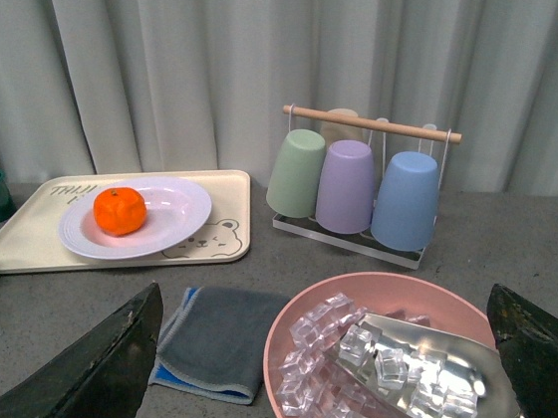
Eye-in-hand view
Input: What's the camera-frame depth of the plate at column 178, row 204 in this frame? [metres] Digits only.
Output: 0.672
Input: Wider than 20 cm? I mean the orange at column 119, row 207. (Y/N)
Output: N.
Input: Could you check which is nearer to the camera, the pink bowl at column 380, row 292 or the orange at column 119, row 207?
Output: pink bowl
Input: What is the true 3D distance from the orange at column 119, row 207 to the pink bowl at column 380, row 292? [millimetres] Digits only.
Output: 395
